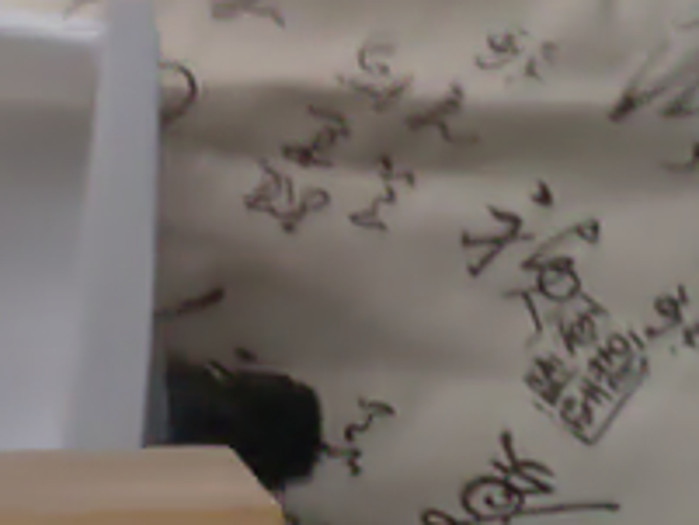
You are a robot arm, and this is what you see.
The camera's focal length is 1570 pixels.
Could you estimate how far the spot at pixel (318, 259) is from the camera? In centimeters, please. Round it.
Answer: About 41cm
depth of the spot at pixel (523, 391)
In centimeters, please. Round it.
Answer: About 42cm
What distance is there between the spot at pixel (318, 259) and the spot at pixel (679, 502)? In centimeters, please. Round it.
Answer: About 11cm
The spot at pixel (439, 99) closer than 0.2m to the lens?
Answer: No
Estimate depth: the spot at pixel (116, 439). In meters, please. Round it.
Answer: About 0.31m
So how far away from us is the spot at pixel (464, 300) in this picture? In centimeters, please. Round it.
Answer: About 42cm
